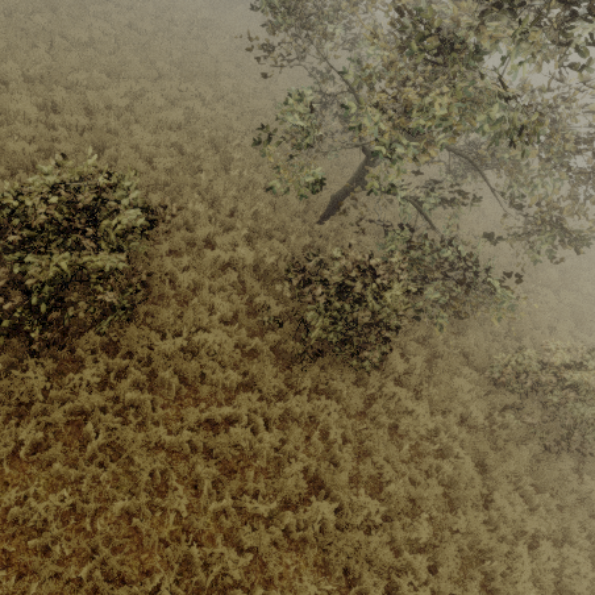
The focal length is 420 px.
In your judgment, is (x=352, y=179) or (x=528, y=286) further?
(x=528, y=286)

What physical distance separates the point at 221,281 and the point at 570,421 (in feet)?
28.1

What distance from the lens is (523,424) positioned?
1075 cm

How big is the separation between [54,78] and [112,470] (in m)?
11.1

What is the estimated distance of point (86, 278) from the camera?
25.9ft

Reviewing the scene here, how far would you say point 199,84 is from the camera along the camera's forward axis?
15.4 meters

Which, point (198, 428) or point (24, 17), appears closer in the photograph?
point (198, 428)

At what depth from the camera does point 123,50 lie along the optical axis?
47.3 feet

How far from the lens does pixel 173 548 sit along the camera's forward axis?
19.6 feet

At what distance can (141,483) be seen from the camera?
616cm

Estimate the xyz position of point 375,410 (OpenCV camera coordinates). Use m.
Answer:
(1.58, 2.34, 9.28)

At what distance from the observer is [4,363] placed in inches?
252

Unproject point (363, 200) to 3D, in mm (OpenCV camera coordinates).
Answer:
(2216, -3369, 14699)

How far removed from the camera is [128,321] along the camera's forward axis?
7.38 metres

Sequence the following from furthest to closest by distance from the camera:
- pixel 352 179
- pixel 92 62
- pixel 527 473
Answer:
pixel 92 62, pixel 352 179, pixel 527 473

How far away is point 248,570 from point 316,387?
3.64 meters

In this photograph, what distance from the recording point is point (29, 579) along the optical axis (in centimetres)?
515

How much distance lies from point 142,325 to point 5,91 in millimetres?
8752

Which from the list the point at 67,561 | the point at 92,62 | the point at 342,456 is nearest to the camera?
the point at 67,561

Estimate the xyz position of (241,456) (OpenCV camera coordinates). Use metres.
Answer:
(-1.01, 2.75, 7.46)

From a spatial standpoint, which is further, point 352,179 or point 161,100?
point 161,100

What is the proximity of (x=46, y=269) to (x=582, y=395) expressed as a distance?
11071 millimetres

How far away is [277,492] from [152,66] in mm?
15084
